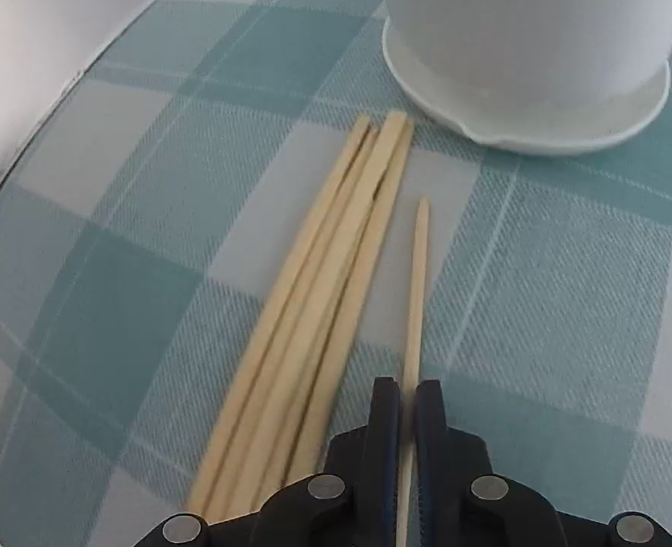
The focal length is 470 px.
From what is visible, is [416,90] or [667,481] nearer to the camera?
[667,481]

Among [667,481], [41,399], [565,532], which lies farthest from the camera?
[41,399]

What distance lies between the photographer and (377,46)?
192mm

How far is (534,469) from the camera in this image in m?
0.11

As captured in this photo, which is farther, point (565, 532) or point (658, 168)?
point (658, 168)

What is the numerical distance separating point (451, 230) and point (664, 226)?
7.6cm

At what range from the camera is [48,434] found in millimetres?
151

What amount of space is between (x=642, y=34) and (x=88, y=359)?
21.3 centimetres

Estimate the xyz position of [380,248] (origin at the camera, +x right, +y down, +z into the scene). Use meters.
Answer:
(0.014, -0.008, 0.151)

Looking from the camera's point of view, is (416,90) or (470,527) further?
(416,90)

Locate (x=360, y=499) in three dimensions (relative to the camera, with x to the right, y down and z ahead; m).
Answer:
(0.003, 0.041, 0.078)

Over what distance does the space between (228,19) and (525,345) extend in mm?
219

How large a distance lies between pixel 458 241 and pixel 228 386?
8.7cm

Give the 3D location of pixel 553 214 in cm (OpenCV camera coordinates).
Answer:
(7.1, -2.0, 14.2)

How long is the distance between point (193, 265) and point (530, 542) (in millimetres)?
140

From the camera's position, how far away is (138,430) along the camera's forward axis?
0.14 meters

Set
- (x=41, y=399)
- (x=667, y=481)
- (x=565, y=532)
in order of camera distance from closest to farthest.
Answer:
(x=565, y=532)
(x=667, y=481)
(x=41, y=399)

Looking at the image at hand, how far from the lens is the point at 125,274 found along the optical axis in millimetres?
170

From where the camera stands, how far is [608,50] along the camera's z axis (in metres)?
0.10

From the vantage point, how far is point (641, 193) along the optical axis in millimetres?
138

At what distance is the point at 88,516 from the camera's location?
135 mm

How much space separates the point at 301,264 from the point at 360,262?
0.02 m

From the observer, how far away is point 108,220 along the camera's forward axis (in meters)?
0.18
